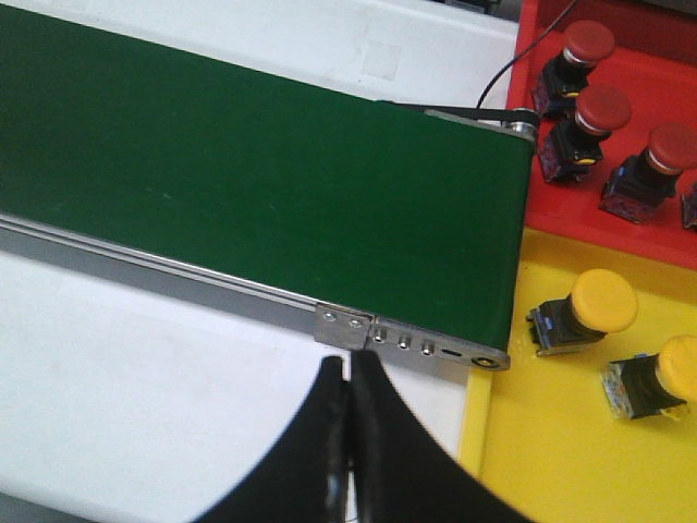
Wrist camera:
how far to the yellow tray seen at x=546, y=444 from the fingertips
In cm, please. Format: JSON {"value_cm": 27.7}
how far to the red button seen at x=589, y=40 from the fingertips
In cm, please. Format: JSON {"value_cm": 37.8}
